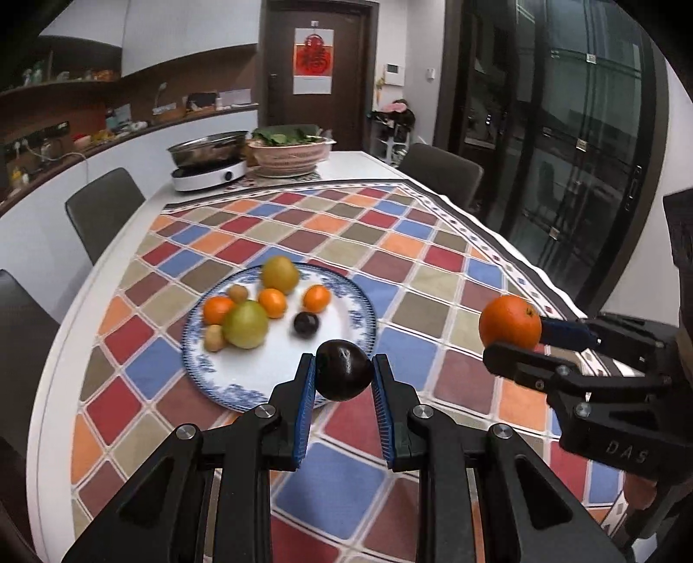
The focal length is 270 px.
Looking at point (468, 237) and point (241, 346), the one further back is point (468, 237).
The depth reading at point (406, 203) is 606 mm.
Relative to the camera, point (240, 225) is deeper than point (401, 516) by 334 mm.
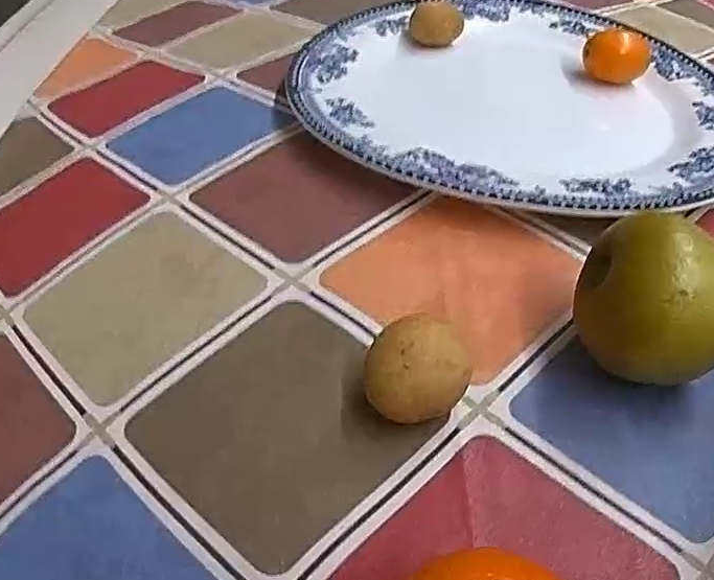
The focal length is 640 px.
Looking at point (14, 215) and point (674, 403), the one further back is point (14, 215).
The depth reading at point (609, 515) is 145 mm.
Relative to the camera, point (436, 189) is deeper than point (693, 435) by 59 mm.
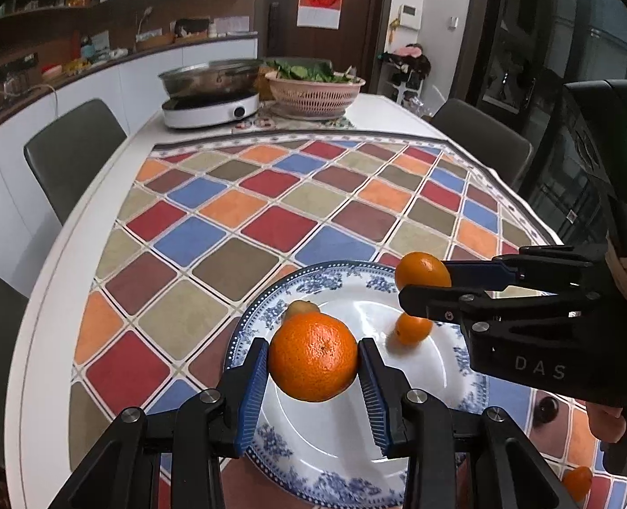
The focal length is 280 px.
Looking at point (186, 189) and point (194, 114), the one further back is point (194, 114).
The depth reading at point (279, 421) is 164 mm.
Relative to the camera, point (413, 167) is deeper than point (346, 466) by 333 mm.
